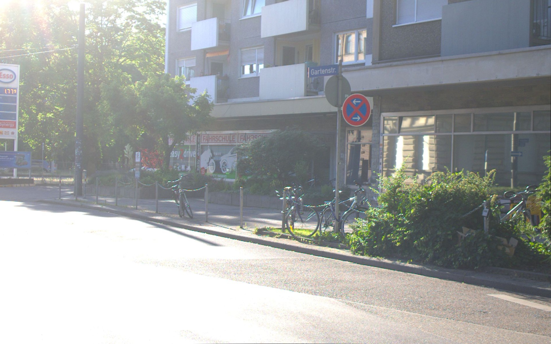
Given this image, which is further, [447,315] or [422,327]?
[447,315]

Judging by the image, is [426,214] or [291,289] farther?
[426,214]

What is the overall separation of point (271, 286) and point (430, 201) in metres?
3.92

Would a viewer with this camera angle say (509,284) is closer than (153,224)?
Yes

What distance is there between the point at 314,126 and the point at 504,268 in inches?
1101

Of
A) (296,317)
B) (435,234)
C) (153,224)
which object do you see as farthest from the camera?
(153,224)

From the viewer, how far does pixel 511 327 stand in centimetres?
947

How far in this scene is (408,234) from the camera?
1546 centimetres

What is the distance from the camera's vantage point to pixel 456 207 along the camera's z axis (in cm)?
1514

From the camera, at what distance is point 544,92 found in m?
23.4

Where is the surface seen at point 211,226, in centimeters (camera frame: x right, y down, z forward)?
(-148, 135, 2323)

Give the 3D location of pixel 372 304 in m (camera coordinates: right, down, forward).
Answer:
(1.11, 1.50, 10.98)

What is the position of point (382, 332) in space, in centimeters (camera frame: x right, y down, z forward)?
(99, 148, 893)

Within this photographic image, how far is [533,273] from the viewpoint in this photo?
13.3 metres

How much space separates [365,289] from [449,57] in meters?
13.0

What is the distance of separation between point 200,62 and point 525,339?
4283 cm

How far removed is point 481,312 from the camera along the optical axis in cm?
1048

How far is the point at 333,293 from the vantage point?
1178 cm

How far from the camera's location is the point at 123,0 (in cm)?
6496

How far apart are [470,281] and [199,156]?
37.9 m

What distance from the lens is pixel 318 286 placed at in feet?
41.1

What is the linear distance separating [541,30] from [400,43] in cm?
465

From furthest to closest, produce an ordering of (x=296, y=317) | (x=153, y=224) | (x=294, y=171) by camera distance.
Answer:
(x=294, y=171) → (x=153, y=224) → (x=296, y=317)
